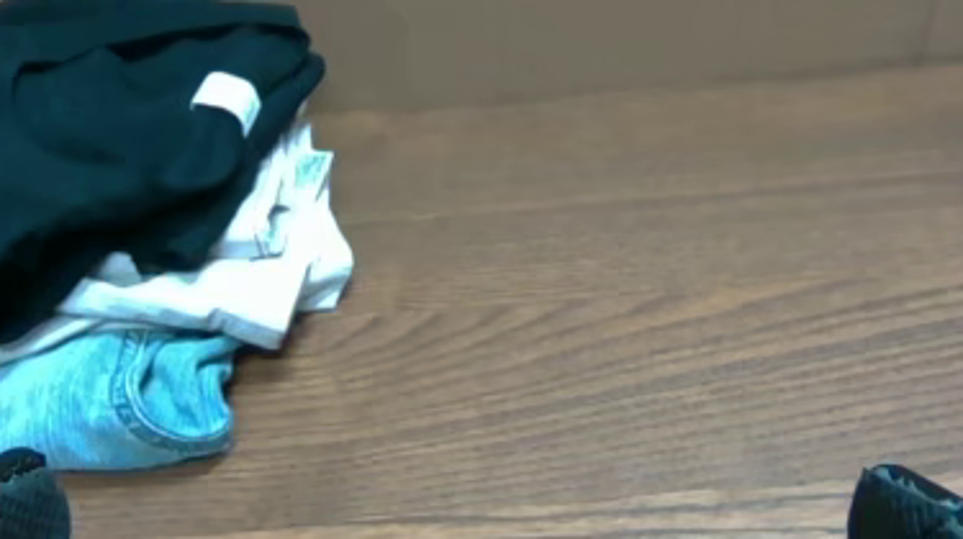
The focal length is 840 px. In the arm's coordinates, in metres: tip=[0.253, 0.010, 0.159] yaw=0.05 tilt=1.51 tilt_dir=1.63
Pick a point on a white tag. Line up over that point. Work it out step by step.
White tag: at (224, 93)
Spot straight below the gripper: below the image
Error right in the image ≈ -0.117 m
Error up in the image ≈ 0.308 m
Image right, in the arm's axes = (cos(yaw), sin(yaw)) = (cos(0.05), sin(0.05)) = (0.999, 0.050)
Image up, in the arm's axes = (-sin(yaw), cos(yaw)) = (-0.050, 0.999)
Move = error right * image right + error up * image up = -0.117 * (0.999, 0.050) + 0.308 * (-0.050, 0.999) = (-0.132, 0.302) m
Goal = tip + move = (0.253, 0.010) + (-0.132, 0.302) = (0.121, 0.312) m
Distance to move = sqrt((-0.132)^2 + 0.302^2) = 0.330 m
Lined up already (within 0.02 m)? 0.330 >= 0.02, so no
